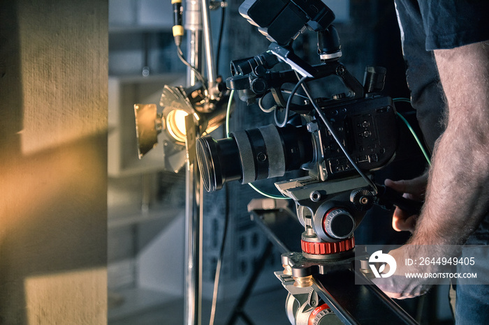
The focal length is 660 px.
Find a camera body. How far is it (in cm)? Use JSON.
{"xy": [354, 137], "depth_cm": 91.8}
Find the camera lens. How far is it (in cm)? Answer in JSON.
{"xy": [252, 154], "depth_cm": 93.4}
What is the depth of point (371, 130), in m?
0.922
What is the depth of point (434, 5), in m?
0.857
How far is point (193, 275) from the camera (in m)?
1.228
